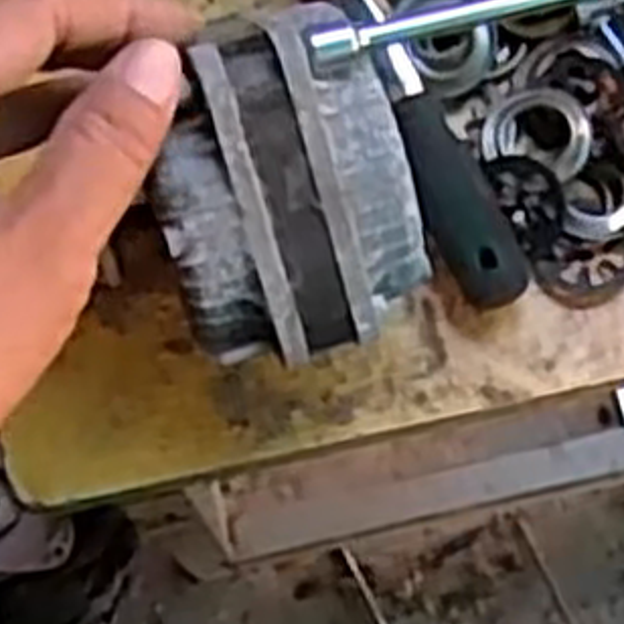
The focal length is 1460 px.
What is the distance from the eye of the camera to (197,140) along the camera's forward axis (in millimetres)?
347

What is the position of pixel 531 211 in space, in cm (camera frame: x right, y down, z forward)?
(6.5, -3.0, 43.2)

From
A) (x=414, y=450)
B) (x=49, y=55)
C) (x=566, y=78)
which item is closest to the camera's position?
(x=49, y=55)

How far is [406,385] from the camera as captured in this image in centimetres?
42.9

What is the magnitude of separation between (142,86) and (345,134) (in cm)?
5.1

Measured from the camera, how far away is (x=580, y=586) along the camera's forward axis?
0.83 m

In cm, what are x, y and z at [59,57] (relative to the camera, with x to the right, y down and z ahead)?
(-5.8, -5.8, 33.7)

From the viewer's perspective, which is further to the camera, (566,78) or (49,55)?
(566,78)

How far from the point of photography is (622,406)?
0.87 m

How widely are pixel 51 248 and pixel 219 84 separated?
6.2 centimetres

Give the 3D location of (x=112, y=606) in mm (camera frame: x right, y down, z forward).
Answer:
(-106, 157, 810)

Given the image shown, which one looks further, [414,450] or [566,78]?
[414,450]

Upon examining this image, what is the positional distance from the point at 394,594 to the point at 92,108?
22.24 inches

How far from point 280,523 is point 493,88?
1.215 feet

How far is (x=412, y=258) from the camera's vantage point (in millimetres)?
371

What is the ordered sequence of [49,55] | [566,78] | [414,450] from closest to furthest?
[49,55], [566,78], [414,450]

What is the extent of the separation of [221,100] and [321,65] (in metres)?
0.03

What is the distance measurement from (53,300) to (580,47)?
0.21m

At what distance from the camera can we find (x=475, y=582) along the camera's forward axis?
2.759ft

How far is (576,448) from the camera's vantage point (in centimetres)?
76.3

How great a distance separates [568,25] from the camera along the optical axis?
44.8 cm

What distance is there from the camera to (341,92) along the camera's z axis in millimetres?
352
